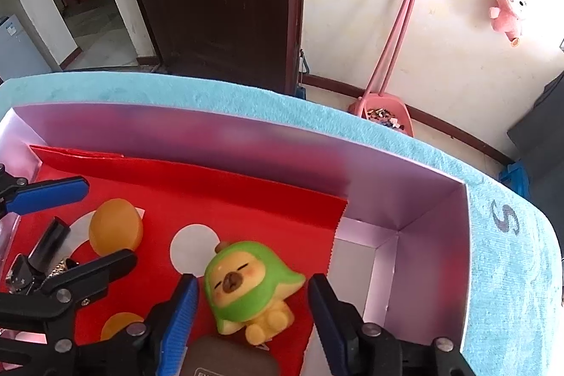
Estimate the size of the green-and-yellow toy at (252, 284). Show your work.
Real size ≈ 4.0 cm
Opposite edges: (237, 331), (266, 246)
Apparent size = √((266 - 237)² + (331 - 246)²) = 90 px
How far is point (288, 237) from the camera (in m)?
0.14
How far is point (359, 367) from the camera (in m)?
0.06
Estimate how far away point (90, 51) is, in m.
1.58
